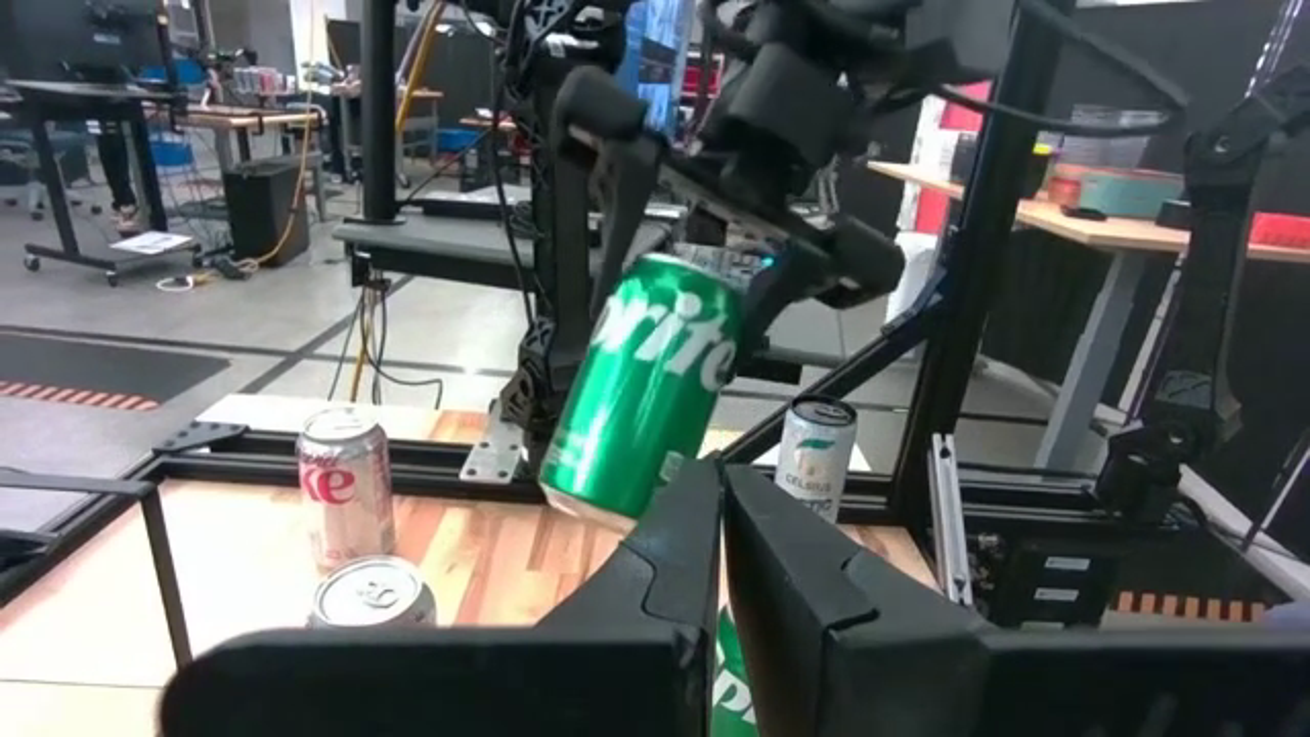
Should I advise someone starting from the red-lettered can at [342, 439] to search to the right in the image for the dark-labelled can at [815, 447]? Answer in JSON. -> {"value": "yes"}
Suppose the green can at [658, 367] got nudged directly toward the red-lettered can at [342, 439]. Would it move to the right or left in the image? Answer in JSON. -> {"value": "left"}
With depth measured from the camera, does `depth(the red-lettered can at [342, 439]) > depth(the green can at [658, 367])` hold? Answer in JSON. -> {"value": "yes"}
